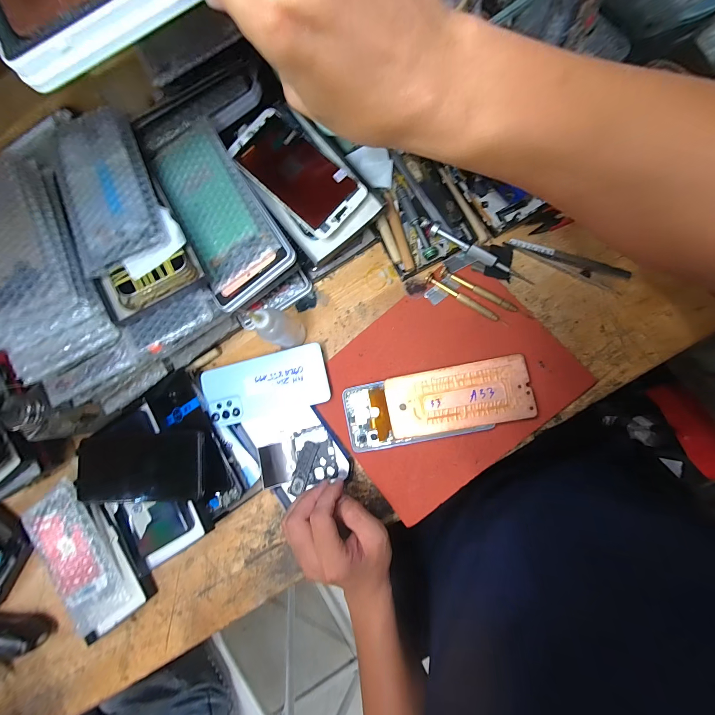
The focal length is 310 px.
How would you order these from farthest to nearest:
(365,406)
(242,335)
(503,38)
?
(242,335), (365,406), (503,38)

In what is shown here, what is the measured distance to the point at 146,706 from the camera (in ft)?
1.70

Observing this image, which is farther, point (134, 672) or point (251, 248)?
point (134, 672)

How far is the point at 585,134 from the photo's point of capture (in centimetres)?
15.4

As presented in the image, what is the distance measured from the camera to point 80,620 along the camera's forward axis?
367 millimetres

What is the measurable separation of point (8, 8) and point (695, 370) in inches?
29.88

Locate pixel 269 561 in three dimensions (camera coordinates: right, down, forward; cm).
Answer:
(-10.3, 23.9, 36.5)

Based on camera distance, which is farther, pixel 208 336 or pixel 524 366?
pixel 208 336

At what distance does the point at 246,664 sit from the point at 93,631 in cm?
80.4

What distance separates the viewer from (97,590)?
37.0 centimetres

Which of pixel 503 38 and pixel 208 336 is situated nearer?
pixel 503 38

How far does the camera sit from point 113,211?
0.30 metres

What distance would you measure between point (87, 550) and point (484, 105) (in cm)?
57.6

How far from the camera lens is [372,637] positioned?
1.052 feet

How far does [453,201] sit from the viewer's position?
36.1cm

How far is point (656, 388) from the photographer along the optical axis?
682 mm

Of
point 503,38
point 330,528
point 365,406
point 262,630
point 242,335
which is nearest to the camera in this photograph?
point 503,38

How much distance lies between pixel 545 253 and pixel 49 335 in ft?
1.67

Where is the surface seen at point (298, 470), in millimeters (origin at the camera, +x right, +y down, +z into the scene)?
(-69, 133, 369)

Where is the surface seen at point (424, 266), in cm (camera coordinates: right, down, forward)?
(7.9, -10.8, 36.9)

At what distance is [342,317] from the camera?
1.266 ft

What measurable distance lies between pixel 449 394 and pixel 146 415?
0.36 meters

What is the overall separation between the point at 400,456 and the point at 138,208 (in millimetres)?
365
